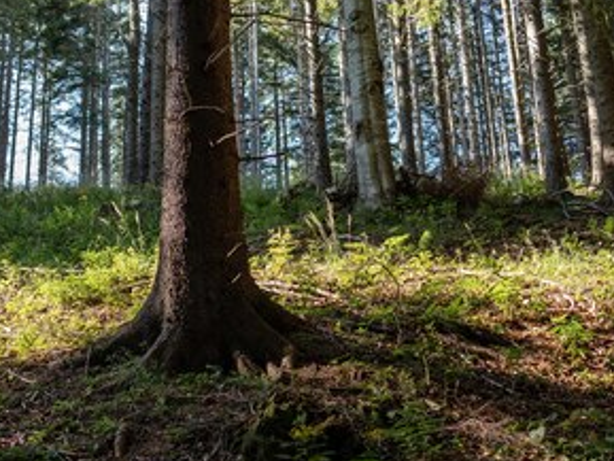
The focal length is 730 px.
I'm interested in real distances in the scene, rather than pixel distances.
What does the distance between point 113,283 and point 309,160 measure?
57.5ft

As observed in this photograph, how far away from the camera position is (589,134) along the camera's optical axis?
19.8 m

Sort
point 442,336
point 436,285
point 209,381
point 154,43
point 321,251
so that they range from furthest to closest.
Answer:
point 154,43, point 321,251, point 436,285, point 442,336, point 209,381

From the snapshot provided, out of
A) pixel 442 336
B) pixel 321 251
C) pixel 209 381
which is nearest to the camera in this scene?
pixel 209 381

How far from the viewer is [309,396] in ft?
12.6

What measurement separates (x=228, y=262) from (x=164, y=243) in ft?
1.42

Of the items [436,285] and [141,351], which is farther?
[436,285]

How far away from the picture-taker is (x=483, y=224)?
9199mm

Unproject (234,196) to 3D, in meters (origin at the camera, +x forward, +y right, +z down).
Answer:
(4.66, -0.47, -0.22)

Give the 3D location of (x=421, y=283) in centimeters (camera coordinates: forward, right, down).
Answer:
(640, 96, 46)

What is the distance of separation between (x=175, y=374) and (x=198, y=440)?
781 mm

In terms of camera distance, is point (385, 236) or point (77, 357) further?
point (385, 236)

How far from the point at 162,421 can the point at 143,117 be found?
1533 cm

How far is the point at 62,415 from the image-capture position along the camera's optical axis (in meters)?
3.96

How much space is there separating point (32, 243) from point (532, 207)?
6771mm

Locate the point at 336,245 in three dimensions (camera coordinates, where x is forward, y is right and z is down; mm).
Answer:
(6940, 260, 142)

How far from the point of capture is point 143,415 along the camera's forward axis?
12.7ft

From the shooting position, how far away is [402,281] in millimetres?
6504

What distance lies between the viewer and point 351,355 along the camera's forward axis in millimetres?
4587

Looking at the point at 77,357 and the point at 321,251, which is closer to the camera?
the point at 77,357

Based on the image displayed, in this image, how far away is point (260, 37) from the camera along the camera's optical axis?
33.6m

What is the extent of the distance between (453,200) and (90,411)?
7.10 meters

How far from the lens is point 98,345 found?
471cm
